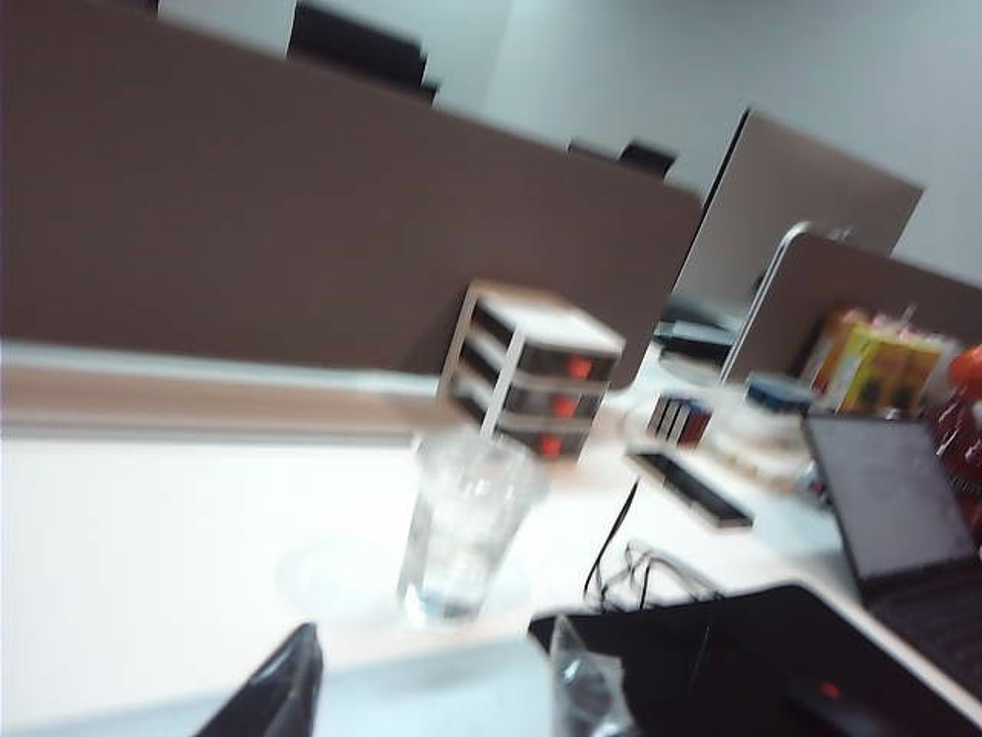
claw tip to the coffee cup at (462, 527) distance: 0.377 m.
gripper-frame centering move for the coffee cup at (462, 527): Left: 0.021 m and down: 0.238 m.
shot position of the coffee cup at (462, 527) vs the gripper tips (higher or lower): Higher.
